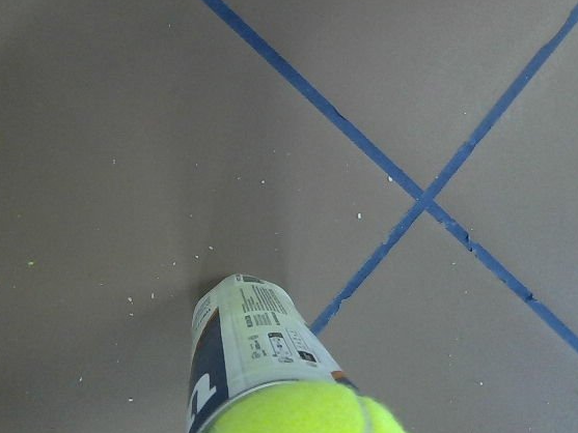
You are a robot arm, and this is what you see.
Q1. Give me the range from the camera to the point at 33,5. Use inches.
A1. 12.8 in.

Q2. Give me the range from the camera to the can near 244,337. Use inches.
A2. 8.6 in.

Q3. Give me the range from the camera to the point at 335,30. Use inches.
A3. 14.1 in.

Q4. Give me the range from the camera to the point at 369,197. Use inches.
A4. 14.7 in.

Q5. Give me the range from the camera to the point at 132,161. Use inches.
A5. 13.5 in.

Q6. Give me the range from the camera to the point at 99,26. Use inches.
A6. 13.1 in.

